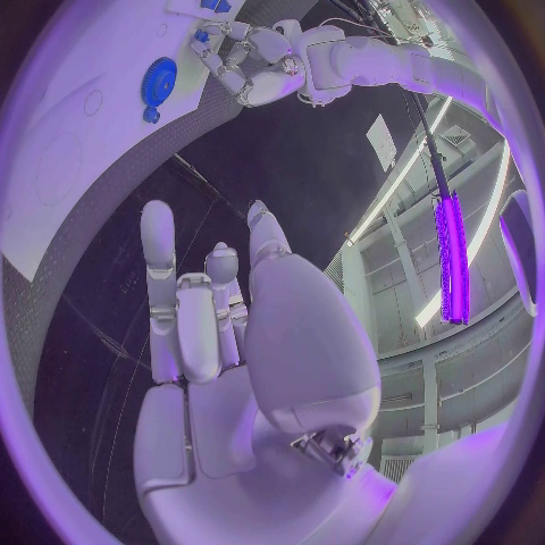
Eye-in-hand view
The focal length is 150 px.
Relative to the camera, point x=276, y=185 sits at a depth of 889 mm.
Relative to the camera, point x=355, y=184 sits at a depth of 889 mm.
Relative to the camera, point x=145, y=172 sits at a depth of 224 mm.
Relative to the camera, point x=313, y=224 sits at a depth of 1017 mm.
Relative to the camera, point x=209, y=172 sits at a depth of 821 mm.
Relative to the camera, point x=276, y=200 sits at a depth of 934 mm.
